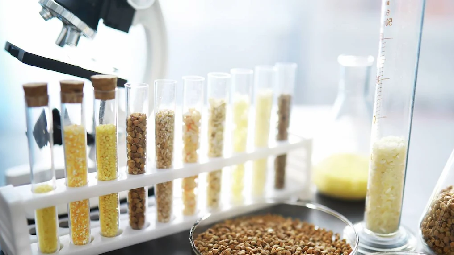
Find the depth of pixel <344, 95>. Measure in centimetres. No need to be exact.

About 52 centimetres.

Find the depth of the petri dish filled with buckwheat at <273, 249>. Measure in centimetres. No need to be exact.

About 44 centimetres.

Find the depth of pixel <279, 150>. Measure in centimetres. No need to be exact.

About 51 centimetres.

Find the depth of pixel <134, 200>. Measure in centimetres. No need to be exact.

About 45 centimetres.

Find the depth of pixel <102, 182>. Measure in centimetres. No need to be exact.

About 43 centimetres.

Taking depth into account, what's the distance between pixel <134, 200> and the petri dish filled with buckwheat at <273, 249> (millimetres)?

About 93 millimetres.

